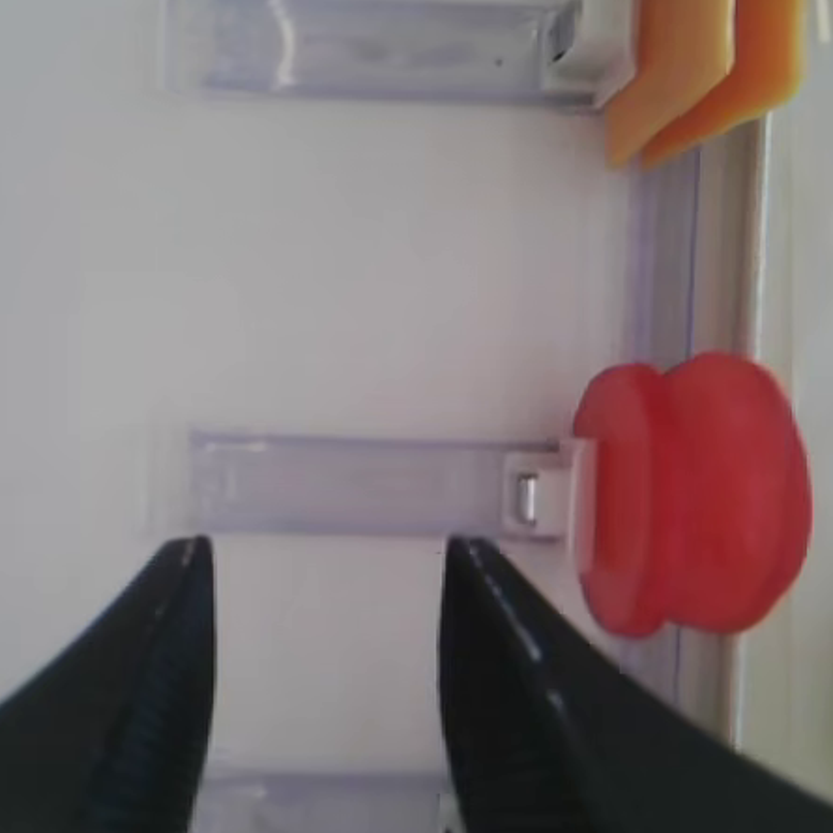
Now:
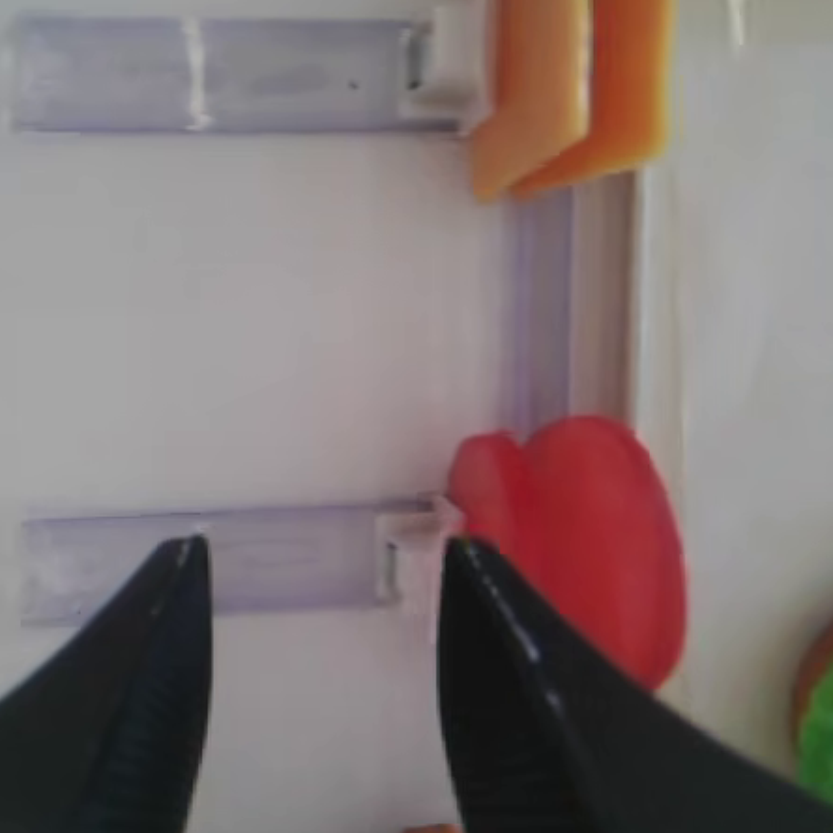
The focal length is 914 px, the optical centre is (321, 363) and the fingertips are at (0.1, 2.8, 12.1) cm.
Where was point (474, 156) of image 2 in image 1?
[609, 124]
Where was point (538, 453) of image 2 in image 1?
[675, 384]
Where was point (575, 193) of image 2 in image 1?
[702, 159]
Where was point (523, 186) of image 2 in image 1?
[656, 146]
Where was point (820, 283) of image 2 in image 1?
out of view
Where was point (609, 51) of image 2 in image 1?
out of view
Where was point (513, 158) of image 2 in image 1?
[651, 115]
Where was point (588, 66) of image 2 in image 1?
[734, 7]
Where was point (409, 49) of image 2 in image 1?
[552, 28]
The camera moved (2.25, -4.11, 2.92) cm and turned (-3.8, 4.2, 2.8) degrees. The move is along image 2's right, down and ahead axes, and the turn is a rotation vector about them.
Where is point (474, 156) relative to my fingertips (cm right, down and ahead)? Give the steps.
Match in image 1: (609, 124)
Lens distortion: small
Without the rotation = (609, 124) rotated by (3.8, -4.2, -2.8) degrees = (528, 51)
Disparity in y = 51 − 156 = -105 px
Pixels from centre = 51 − 363 = -312 px
Depth = (focal length × move down − pixels from centre × move ahead) ÷ disparity = (914 × (-4.11) − (-312) × 2.92) ÷ (-105) = (-3756.54 − (-911.04)) ÷ (-105) = -2845.5 ÷ (-105) = 27.1 cm
Right of the camera = (x − centre x) × depth ÷ focal length = (474 − 321) × 27.1 ÷ 914 = 4.5 cm
Down from the camera = (y − centre y) × depth ÷ focal length = (156 − 363) × 27.1 ÷ 914 = -6.1 cm
Offset = (right, down, depth) − fingertips = (4.5, -6.1, 27.1) − (0.1, 2.8, 12.1) = (4.4, -8.9, 15.0) cm
Would the fingertips close on that exact spot? no
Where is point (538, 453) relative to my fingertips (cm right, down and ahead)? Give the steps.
Match in image 1: (675, 384)
Lens distortion: small
Without the rotation = (675, 384) rotated by (3.8, -4.2, -2.8) degrees = (599, 308)
Disparity in y = 308 − 453 = -145 px
Pixels from centre = 308 − 363 = -55 px
Depth = (focal length × move down − pixels from centre × move ahead) ÷ disparity = (914 × (-4.11) − (-55) × 2.92) ÷ (-145) = (-3756.54 − (-160.6)) ÷ (-145) = -3595.94 ÷ (-145) = 24.8 cm
Right of the camera = (x − centre x) × depth ÷ focal length = (538 − 321) × 24.8 ÷ 914 = 5.9 cm
Down from the camera = (y − centre y) × depth ÷ focal length = (453 − 363) × 24.8 ÷ 914 = 2.4 cm
Offset = (right, down, depth) − fingertips = (5.9, 2.4, 24.8) − (0.1, 2.8, 12.1) = (5.8, -0.4, 12.7) cm
Would the fingertips close on that exact spot? no
